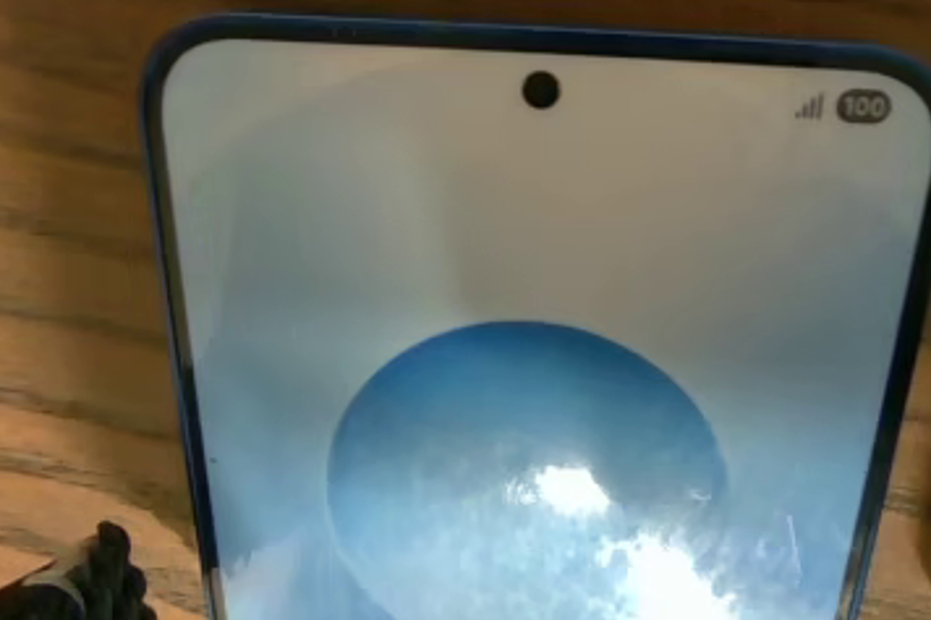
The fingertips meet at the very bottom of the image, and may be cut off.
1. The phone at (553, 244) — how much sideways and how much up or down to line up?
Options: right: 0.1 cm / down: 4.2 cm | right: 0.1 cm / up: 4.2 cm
right: 0.1 cm / up: 4.2 cm
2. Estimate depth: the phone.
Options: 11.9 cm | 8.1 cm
8.1 cm
